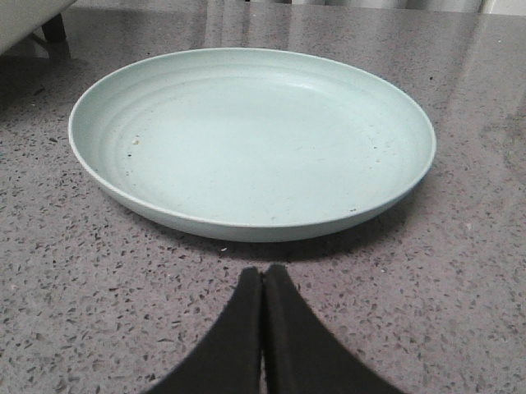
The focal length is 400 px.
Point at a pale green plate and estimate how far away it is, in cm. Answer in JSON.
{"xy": [251, 139], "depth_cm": 25.5}
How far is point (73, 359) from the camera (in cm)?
13.9
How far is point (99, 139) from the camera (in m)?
0.231
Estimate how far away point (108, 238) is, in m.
0.185
